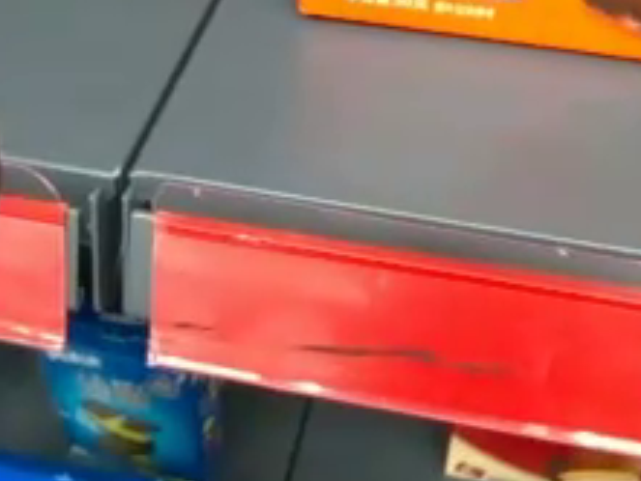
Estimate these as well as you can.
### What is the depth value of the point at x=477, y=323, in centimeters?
22.8 cm

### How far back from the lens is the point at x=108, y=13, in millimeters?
284 mm

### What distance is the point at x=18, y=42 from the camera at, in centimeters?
27.6 cm

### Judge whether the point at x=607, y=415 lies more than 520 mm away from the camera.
no

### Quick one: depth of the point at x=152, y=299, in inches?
9.7 in

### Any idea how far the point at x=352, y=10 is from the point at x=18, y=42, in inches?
3.9 in

